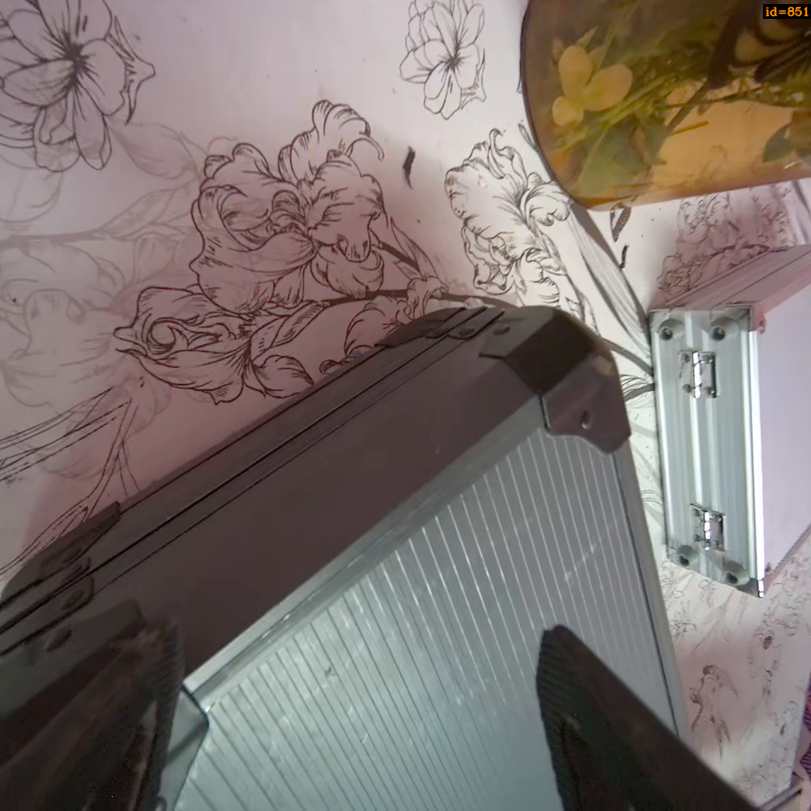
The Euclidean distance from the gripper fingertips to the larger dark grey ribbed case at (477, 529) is 5.5 centimeters.
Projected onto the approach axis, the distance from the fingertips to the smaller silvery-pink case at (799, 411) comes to 24.3 centimeters.
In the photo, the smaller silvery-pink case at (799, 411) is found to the right of the gripper.
